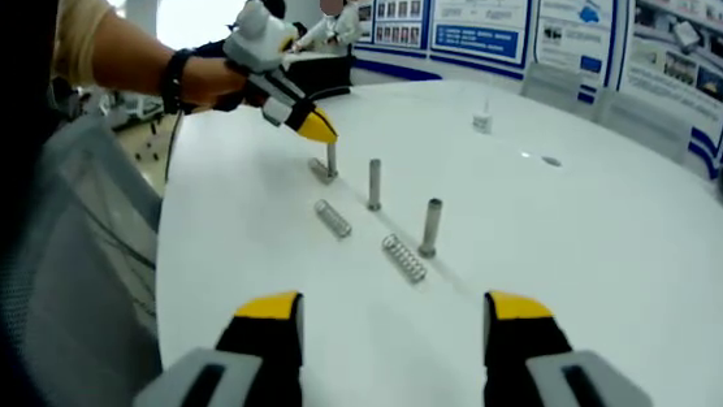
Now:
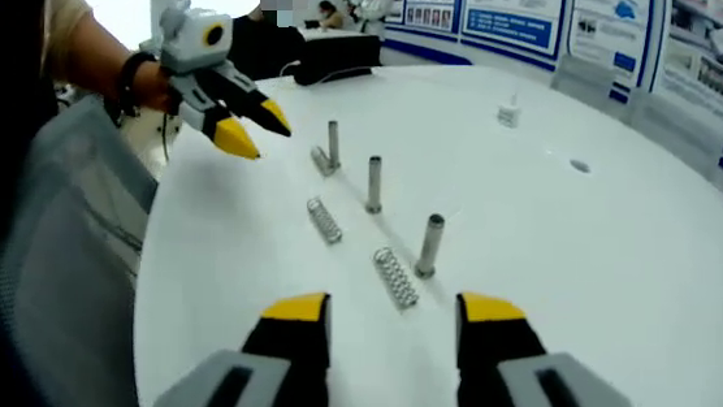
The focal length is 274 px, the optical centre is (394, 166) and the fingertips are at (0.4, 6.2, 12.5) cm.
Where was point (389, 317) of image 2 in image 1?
[400, 291]
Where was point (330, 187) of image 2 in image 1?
[332, 192]
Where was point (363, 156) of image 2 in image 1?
[357, 165]
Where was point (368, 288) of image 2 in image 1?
[378, 270]
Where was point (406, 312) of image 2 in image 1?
[416, 285]
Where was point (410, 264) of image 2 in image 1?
[414, 247]
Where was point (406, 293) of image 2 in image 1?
[415, 270]
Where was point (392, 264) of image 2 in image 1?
[399, 248]
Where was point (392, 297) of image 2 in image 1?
[402, 274]
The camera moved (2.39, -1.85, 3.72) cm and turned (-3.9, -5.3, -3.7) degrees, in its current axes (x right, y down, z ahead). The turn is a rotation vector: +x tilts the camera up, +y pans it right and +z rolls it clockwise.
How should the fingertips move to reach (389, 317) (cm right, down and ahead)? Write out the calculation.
Match in image 1: (400, 291)
Lens distortion: too large to triangulate
Depth ≈ 16.9 cm
Right of the camera ≈ -0.3 cm
Down from the camera ≈ 10.4 cm
From the fingertips = (right, down, depth) − fingertips = (-0.3, 10.4, 16.9) − (0.4, 6.2, 12.5) = (-0.7, 4.2, 4.4) cm
If I closed now, would that point be between the fingertips? no
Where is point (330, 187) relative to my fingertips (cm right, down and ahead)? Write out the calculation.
Match in image 1: (332, 192)
Lens distortion: small
Corrected for the turn = (332, 192) rotated by (3.9, 5.3, 3.7) degrees = (357, 170)
Parallax in x = 357 − 330 = 27 px
Pixels from centre = 357 − 394 = -37 px
Depth = (focal length × move right − pixels from centre × move ahead) / parallax = (274 × 2.39 − (-37) × 3.72) / 27 = (654.86 − (-137.64)) / 27 = 792.5 / 27 = 29.4 cm
Right of the camera = (x − centre x) × depth / focal length = (330 − 394) × 29.4 / 274 = -6.9 cm
Down from the camera = (y − centre y) × depth / focal length = (187 − 166) × 29.4 / 274 = 2.3 cm
From the fingertips = (right, down, depth) − fingertips = (-6.9, 2.3, 29.4) − (0.4, 6.2, 12.5) = (-7.3, -3.9, 16.9) cm
If I closed now, would that point be between the fingertips? no
